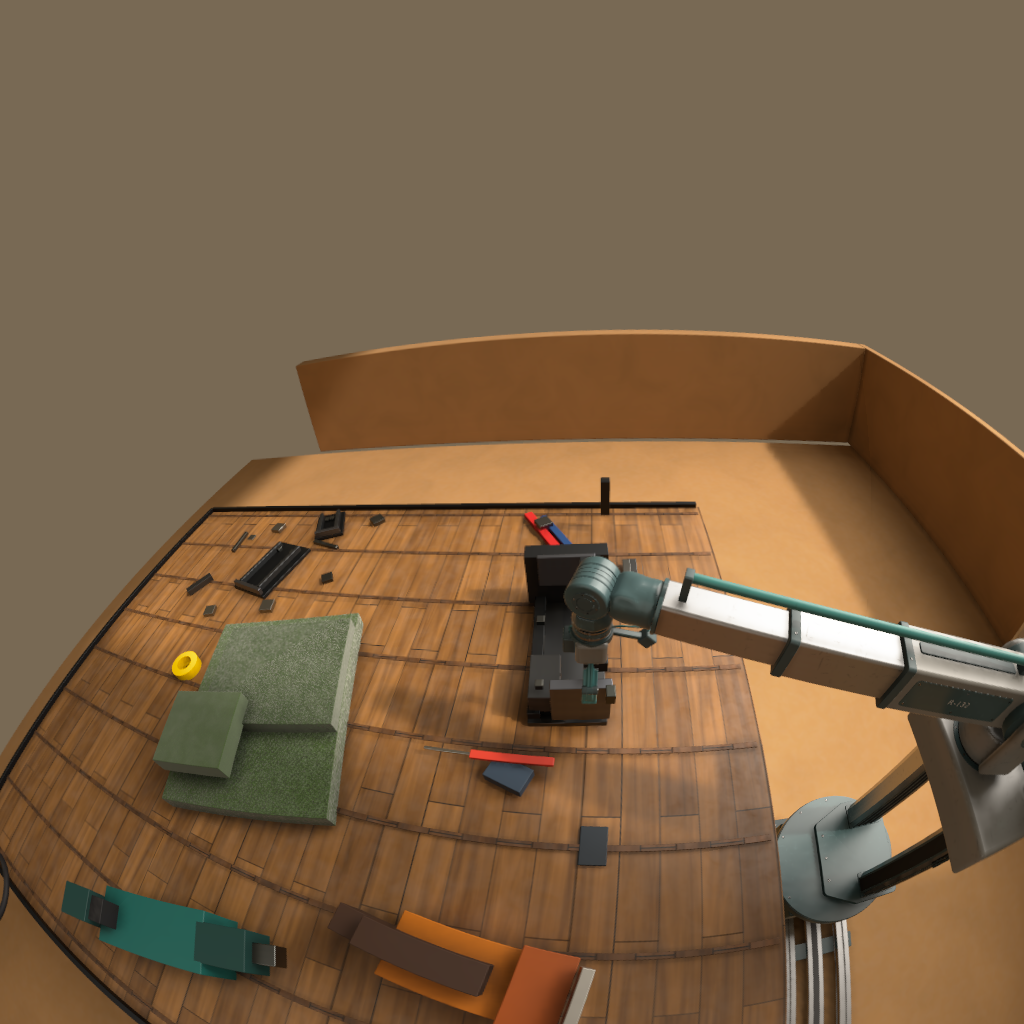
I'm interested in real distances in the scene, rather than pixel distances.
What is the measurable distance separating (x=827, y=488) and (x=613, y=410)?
5.941 ft

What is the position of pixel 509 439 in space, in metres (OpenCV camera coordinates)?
(-0.021, -0.620, 3.883)

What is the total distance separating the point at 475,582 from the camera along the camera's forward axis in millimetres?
1394

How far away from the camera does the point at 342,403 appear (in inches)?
153.17

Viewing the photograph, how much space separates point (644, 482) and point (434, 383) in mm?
1882

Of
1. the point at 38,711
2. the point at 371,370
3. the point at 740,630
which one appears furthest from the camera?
the point at 371,370

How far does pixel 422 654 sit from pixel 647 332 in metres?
2.985

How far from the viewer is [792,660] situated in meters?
0.511

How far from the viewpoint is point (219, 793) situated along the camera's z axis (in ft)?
2.509

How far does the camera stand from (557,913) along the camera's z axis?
60.1cm

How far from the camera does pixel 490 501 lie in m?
3.124

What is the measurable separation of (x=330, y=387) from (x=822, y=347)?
4251 millimetres

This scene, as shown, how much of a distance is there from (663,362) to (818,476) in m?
1.509

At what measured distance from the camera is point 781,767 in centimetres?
134.8

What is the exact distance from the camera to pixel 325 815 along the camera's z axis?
746 millimetres

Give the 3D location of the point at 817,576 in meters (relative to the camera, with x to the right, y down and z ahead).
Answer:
(1.701, 0.359, 2.140)

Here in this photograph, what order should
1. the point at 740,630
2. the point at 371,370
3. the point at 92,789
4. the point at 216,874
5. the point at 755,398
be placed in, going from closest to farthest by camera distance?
1. the point at 740,630
2. the point at 216,874
3. the point at 92,789
4. the point at 755,398
5. the point at 371,370

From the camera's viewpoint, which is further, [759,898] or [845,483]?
[845,483]

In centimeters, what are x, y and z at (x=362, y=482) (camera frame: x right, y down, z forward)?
(-121.2, -23.9, 357.2)

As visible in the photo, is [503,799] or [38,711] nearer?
[503,799]

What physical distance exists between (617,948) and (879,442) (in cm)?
383.6

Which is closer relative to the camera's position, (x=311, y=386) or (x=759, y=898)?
(x=759, y=898)

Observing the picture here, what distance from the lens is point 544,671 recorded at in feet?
3.213
